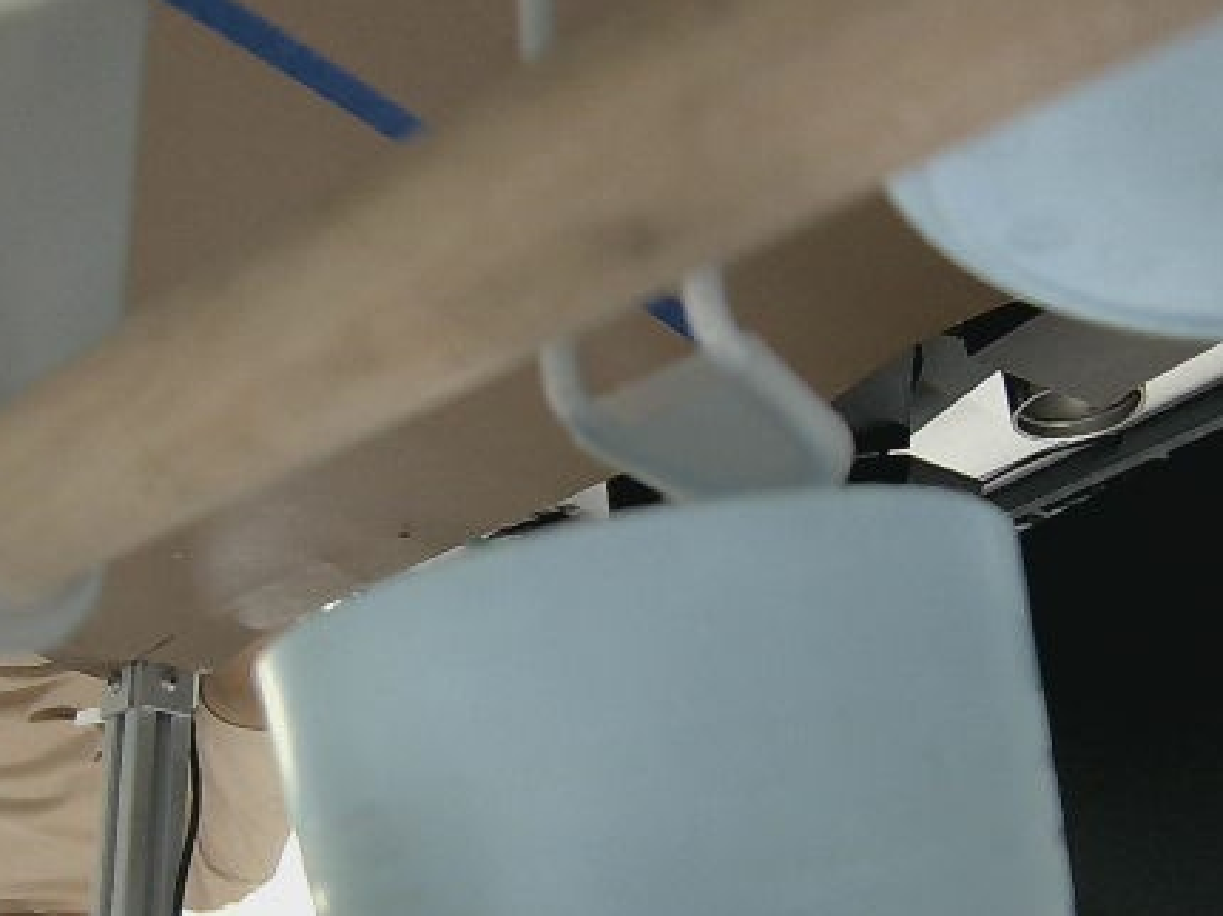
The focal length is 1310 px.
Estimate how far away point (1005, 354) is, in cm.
49.2
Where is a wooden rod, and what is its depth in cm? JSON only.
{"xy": [797, 69], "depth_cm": 5.7}
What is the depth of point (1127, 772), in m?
0.425
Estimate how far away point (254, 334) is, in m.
0.074
